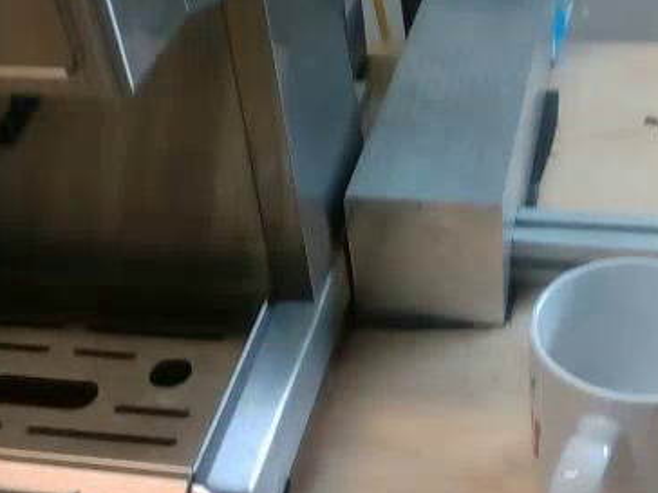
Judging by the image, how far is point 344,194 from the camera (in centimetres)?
56.1

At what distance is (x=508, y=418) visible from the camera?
1.682 ft

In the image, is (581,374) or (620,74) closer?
(581,374)

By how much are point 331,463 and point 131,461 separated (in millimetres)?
102

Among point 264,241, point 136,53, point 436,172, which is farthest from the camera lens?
point 436,172

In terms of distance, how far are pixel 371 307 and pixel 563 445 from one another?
17.5 cm

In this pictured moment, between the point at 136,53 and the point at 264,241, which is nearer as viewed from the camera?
the point at 136,53

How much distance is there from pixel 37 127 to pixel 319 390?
18.1 cm

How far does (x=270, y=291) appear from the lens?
1.698ft

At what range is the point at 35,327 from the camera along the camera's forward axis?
518 mm

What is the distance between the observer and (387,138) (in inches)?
22.55

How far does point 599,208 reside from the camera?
2.072 feet

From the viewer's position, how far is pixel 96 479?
0.439m

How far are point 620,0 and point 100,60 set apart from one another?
0.917m

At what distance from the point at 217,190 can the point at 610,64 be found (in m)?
0.373

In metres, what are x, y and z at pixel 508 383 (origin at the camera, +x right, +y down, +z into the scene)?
(0.087, 0.067, 0.530)

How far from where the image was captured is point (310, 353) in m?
0.497

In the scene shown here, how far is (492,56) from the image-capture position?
2.072ft

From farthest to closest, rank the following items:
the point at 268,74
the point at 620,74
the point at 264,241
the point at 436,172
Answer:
the point at 620,74 → the point at 436,172 → the point at 264,241 → the point at 268,74

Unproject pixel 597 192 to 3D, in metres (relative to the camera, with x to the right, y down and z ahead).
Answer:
(0.156, -0.032, 0.645)

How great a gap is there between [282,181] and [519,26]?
241 millimetres

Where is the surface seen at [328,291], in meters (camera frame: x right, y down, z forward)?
(0.000, 0.022, 0.528)

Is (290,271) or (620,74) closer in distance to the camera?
(290,271)
